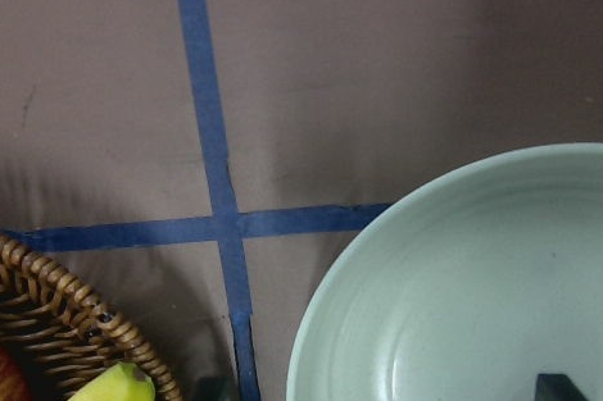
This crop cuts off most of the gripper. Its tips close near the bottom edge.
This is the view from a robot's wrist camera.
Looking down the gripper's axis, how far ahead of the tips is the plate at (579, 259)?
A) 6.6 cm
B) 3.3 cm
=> A
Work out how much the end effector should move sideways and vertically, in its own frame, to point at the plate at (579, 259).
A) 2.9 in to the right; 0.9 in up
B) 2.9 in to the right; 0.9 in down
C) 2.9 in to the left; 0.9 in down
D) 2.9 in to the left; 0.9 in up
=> A
